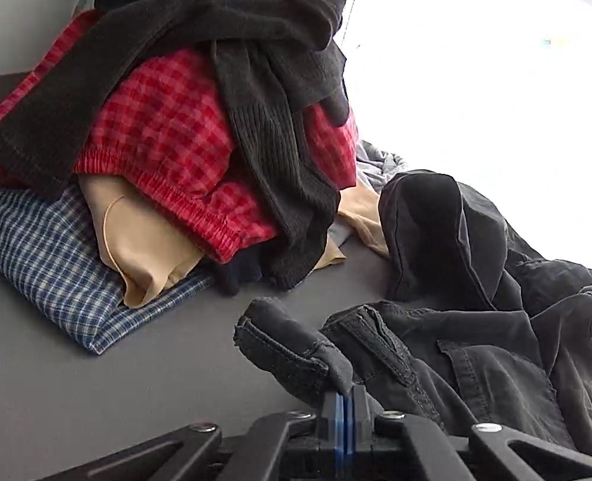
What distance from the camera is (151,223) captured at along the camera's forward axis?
34.3cm

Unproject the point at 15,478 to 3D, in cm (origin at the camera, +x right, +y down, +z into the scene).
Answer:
(-18.5, 14.2, 21.3)

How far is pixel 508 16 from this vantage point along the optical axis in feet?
1.88

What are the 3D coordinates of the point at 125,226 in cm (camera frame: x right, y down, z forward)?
(-13.3, -1.3, 33.1)

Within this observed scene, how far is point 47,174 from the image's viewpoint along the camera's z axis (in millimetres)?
319

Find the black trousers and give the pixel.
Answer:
(488, 308)

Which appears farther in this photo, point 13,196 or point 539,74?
point 539,74

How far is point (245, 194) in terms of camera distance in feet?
1.13

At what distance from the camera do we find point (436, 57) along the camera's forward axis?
2.258 ft

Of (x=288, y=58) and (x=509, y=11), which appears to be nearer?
(x=288, y=58)

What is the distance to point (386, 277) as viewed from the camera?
48.4 cm

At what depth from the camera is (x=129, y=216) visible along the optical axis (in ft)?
1.10

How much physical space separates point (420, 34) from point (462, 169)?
0.819 ft

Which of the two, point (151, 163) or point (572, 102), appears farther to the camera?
point (572, 102)

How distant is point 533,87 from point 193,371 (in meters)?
0.60

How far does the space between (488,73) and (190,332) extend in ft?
1.92

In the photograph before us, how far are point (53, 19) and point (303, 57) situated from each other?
0.31m

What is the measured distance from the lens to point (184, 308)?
36.7 centimetres
